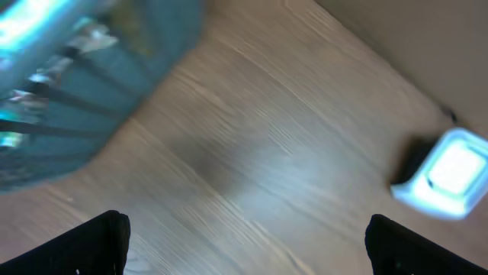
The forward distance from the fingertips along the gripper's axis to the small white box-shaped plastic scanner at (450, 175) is 23.6cm.
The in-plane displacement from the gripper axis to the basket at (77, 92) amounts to 25.8cm left and 3.1cm down.
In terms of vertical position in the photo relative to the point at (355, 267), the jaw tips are further up.
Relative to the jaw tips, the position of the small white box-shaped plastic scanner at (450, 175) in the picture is higher.
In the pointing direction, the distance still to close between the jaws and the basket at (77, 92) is 30.0cm.
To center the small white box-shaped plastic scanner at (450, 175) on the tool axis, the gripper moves 30.9cm right and 14.0cm down.
